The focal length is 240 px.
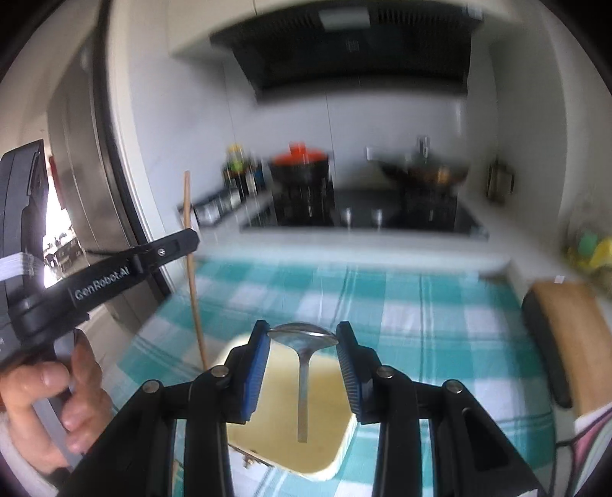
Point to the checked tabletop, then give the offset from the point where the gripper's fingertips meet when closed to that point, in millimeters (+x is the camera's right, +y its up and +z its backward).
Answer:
(440, 325), offset (256, -77, -242)

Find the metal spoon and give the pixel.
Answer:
(303, 367)

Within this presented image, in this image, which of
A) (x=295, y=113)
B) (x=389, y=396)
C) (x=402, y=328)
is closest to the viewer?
(x=389, y=396)

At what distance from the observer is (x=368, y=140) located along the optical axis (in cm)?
87.2

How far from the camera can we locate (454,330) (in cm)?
35.4

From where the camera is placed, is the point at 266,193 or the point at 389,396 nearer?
the point at 389,396

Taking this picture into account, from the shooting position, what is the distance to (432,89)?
62.5 centimetres

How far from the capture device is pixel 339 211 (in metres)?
0.71

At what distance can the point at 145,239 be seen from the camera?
2.192 ft

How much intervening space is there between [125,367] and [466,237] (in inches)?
34.39

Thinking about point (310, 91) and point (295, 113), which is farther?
point (295, 113)

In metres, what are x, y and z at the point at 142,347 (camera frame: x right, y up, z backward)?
(-0.355, -0.186, -0.413)

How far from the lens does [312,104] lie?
0.84 meters

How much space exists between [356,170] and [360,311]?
739 millimetres

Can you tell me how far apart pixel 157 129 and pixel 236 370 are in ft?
2.76

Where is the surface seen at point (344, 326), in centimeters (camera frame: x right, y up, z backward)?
(2.1, -3.1, -11.3)

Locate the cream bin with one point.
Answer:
[325, 455]

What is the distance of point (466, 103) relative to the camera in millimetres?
615

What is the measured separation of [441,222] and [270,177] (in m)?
0.81

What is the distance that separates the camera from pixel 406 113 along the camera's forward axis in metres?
0.75
